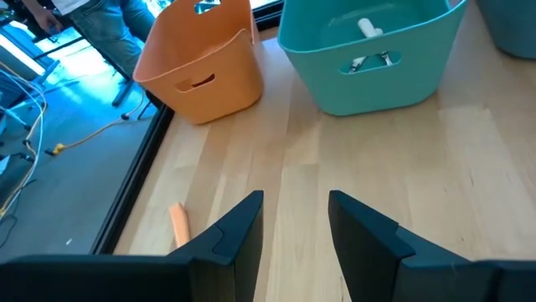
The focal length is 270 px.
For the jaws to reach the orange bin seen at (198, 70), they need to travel 111 mm to the left, 36 mm up and 294 mm forward.
